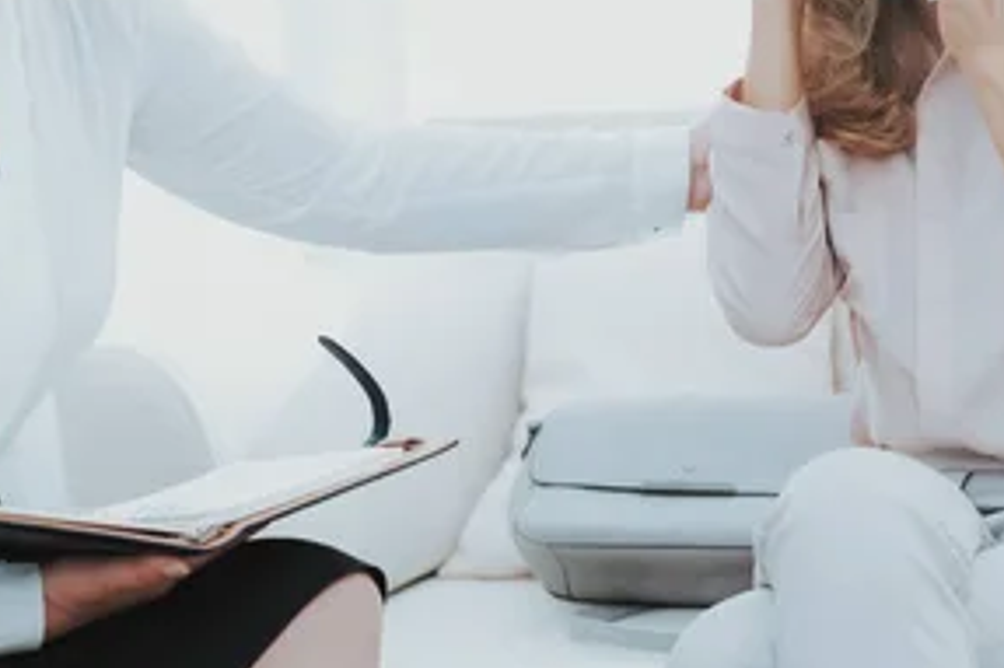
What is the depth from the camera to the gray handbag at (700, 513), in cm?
201.6
